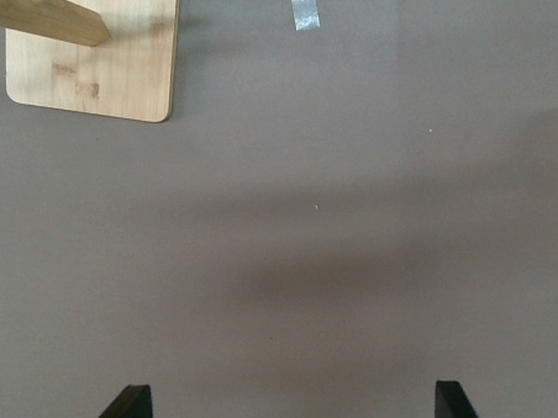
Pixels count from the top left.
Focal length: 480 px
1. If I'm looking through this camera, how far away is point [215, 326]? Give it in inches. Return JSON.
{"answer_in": 21.8}
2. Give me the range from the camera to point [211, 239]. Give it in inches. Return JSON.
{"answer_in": 20.9}
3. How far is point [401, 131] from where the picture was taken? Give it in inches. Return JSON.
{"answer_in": 19.4}
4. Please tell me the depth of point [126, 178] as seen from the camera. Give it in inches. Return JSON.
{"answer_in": 20.6}
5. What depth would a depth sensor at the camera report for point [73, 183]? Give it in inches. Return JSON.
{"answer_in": 20.8}
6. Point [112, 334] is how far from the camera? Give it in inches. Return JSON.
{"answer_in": 22.2}
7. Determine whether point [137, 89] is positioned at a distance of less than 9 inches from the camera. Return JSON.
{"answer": false}
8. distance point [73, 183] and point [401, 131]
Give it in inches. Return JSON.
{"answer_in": 13.8}
